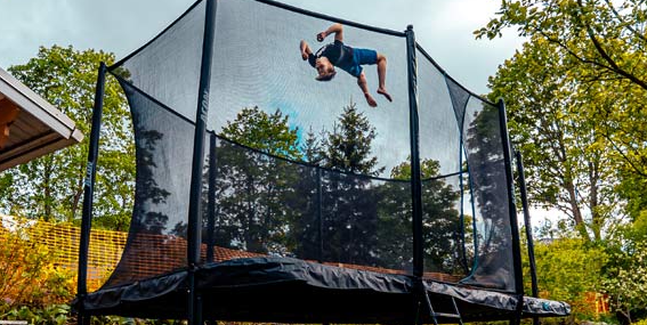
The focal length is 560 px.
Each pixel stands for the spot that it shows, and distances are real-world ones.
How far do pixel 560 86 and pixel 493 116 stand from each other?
1.80 m

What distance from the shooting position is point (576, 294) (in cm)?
971

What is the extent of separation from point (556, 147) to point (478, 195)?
11587 mm

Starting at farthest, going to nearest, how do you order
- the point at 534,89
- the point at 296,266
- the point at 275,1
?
1. the point at 534,89
2. the point at 275,1
3. the point at 296,266

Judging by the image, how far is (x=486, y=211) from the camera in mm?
4909

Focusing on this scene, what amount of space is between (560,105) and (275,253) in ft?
36.1

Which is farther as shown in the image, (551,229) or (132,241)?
(551,229)

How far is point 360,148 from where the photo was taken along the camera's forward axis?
14.0 feet

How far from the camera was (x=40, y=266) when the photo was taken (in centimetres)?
456

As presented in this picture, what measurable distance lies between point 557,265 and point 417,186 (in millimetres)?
7119

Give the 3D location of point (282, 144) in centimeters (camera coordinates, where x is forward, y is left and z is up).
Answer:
(395, 29, 13)

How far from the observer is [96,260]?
528 centimetres

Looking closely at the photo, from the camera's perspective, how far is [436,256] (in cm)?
414

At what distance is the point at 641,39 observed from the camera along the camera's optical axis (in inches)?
208

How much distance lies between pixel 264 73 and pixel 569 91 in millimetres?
4777

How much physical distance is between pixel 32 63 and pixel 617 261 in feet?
45.8

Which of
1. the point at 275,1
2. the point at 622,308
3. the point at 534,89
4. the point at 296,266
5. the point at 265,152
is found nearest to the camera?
the point at 296,266

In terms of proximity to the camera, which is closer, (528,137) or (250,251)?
(250,251)

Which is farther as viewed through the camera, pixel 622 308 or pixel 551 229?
pixel 551 229

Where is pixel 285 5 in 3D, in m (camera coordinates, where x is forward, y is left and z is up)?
(3.33, 0.23, 0.94)

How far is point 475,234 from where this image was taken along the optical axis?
4.76 m

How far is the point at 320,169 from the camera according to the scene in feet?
14.2

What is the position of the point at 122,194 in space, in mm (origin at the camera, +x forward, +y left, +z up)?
(9008, 3280, -520)
